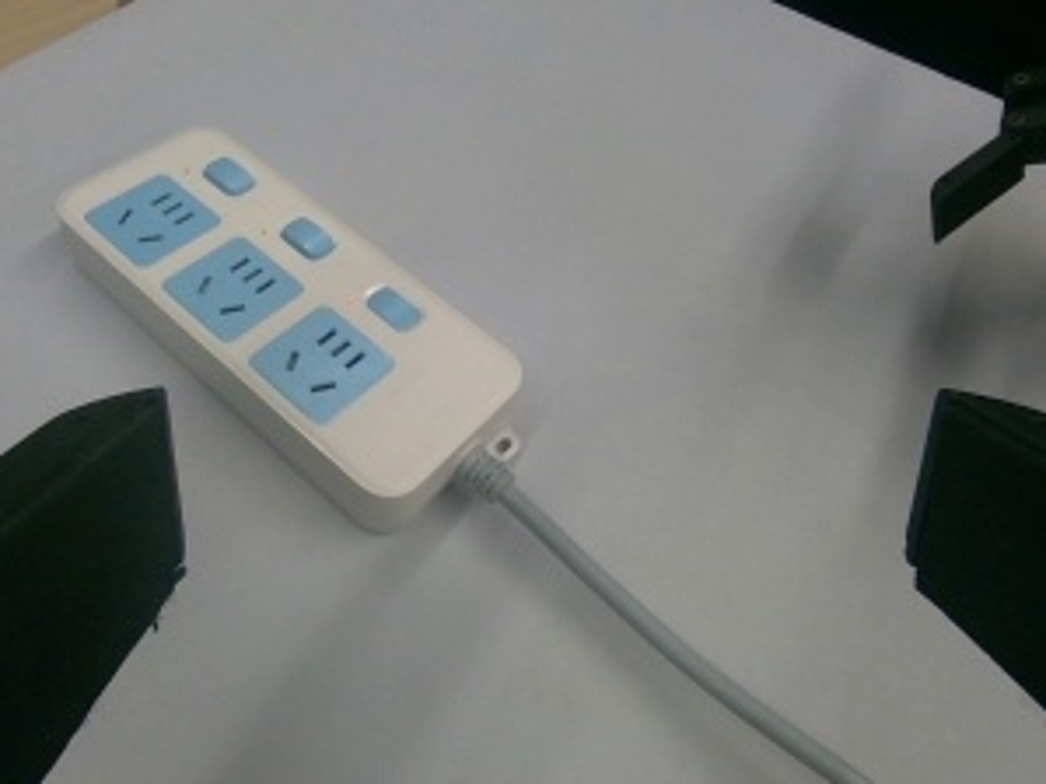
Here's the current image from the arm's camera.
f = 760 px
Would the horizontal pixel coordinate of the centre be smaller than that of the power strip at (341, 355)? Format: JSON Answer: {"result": "no"}
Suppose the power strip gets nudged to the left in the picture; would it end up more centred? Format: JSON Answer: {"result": "no"}
